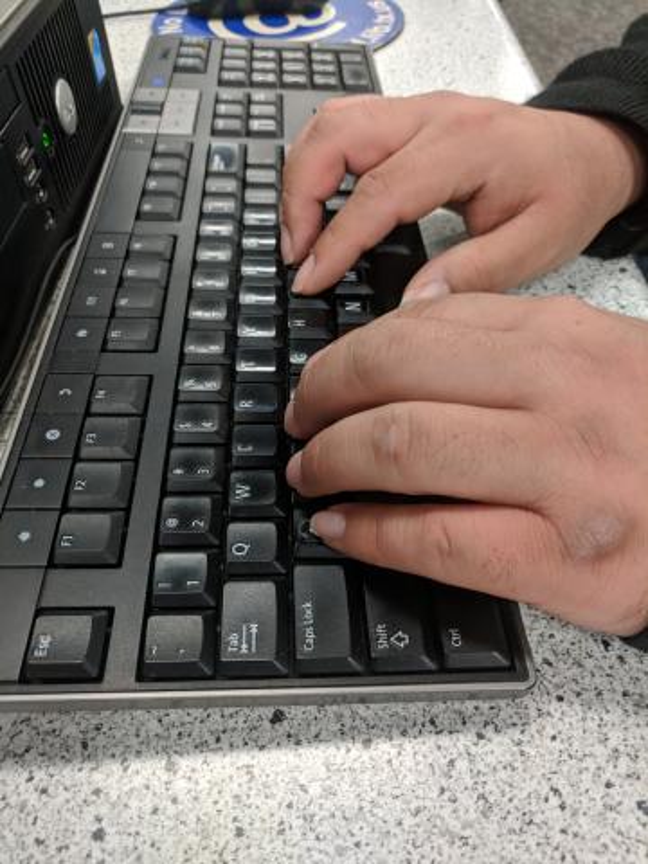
> Give me the direct distance from the keyboard key near (324,621) to the spot at pixel (517,692).
a: 5.6 cm
b: 13.6 cm
c: 8.8 cm
a: 5.6 cm
> Give me the direct distance from the spot at pixel (362,360) to the spot at pixel (512,526).
a: 3.3 cm
b: 6.7 cm
b: 6.7 cm
> For this image, determine the depth of the keyboard key near (324,621).
a: 27.1 cm
b: 15.5 cm
c: 47.2 cm
d: 82.4 cm
a: 27.1 cm
> how far away is the spot at pixel (362,360) from the camera in this shot
a: 16.5 cm
b: 95.2 cm
c: 29.6 cm
d: 53.1 cm
c: 29.6 cm
